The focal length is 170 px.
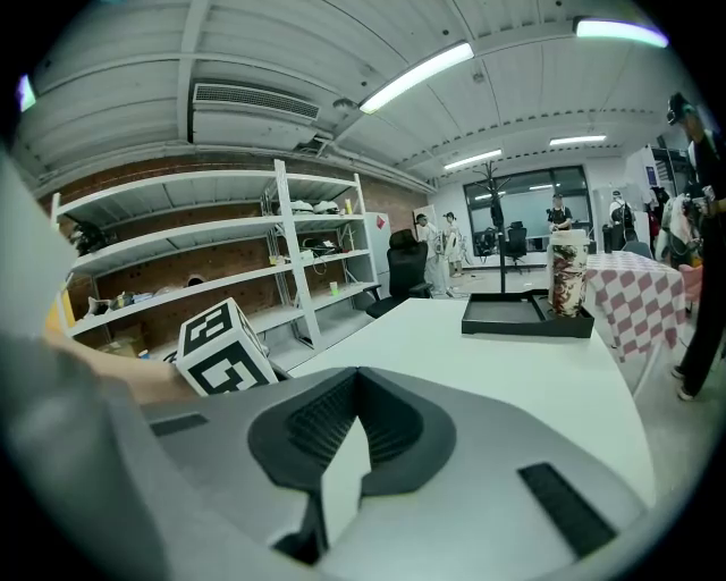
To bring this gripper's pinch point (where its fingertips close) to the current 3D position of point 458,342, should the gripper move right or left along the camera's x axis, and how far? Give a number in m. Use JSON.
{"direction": "right", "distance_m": 0.224}

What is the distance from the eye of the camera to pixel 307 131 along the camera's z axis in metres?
1.53

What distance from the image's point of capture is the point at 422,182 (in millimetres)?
3675

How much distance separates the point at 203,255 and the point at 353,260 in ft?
5.96

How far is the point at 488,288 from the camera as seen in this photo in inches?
111.79

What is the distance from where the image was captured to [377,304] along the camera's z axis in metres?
1.73

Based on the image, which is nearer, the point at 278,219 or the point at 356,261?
the point at 278,219

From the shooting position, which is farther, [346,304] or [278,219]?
[346,304]

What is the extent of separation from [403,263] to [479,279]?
111.56 inches

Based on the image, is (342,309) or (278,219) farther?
(342,309)

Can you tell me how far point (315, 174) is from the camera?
225.8cm

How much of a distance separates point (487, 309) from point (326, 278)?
211.6 centimetres

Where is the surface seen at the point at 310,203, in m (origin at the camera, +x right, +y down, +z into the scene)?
(-0.690, -1.105, 2.124)

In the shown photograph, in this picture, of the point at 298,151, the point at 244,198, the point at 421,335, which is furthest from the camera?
the point at 298,151

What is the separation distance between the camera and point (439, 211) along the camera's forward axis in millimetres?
4676

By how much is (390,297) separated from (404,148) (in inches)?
115.04

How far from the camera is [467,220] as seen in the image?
13.967ft

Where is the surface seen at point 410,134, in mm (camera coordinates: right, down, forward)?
(809, -2531, 2256)

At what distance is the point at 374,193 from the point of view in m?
3.13

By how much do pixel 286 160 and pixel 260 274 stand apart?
1796 millimetres

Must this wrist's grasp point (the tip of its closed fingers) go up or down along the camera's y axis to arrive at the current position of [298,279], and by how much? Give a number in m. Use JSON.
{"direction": "up", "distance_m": 0.107}

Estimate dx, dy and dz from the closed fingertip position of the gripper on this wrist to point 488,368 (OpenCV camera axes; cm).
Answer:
(22.8, 9.1, 13.6)

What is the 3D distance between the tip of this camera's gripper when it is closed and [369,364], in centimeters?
26.3

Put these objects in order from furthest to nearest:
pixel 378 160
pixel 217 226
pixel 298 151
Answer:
pixel 378 160 > pixel 298 151 > pixel 217 226

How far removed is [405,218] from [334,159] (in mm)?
2221

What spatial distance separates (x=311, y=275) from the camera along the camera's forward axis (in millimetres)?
2224

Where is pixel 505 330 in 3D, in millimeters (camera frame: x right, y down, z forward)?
(316, 99, 306)
